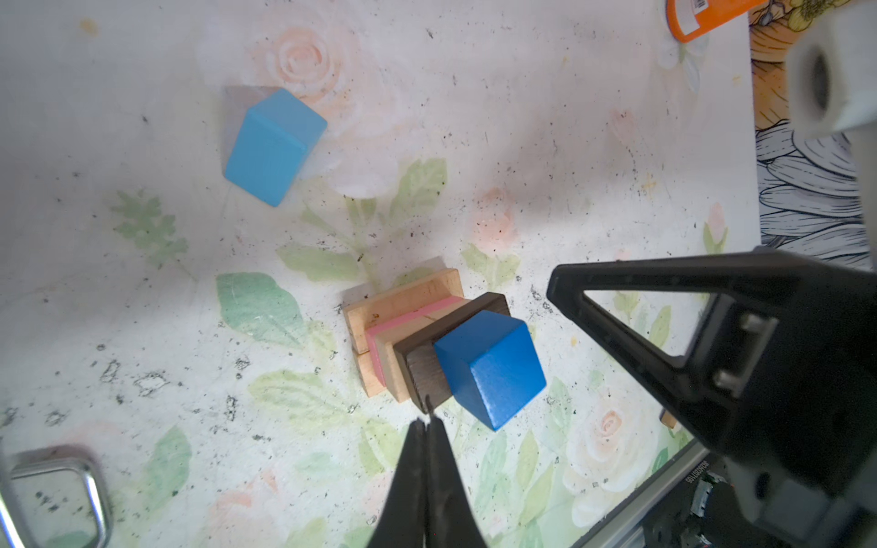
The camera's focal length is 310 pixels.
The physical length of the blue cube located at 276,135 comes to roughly 0.053 m.
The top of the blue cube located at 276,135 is 0.028 m above the tabletop.
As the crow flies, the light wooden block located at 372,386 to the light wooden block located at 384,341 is 0.044 m.
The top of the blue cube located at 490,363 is 0.094 m above the tabletop.
